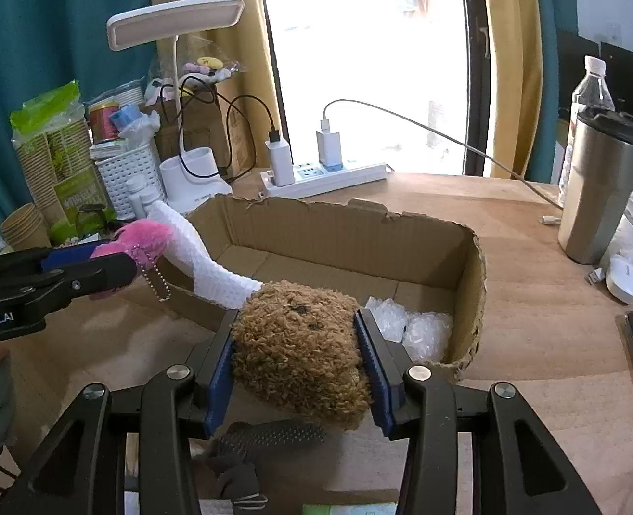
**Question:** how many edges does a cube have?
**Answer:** a cube has 12 edges.

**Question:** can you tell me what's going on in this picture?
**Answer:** a black robot gripper is holding something soft and curly over a cluttered wooden table, with a lamp, a power strip and a metal tumbler around it.

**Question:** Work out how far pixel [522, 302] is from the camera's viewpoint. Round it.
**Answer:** 23cm

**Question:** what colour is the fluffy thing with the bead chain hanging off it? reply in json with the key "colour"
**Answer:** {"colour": "pink"}

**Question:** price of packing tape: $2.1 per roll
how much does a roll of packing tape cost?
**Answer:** a roll of packing tape costs $2.1.

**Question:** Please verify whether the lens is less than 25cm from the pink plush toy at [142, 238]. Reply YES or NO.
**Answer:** YES

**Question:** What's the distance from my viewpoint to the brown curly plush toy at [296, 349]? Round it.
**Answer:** 9cm

